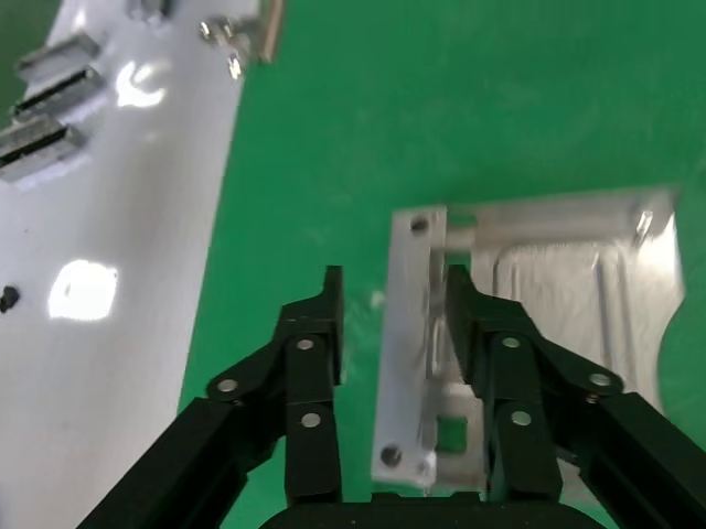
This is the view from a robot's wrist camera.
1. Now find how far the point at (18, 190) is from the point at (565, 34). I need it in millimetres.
555 millimetres
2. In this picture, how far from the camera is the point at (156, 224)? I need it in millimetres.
435 millimetres
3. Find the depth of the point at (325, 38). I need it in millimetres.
321 millimetres
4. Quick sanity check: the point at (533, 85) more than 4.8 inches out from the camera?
yes
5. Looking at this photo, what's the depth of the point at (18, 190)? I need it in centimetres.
53.0 centimetres
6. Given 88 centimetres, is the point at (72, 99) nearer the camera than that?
yes
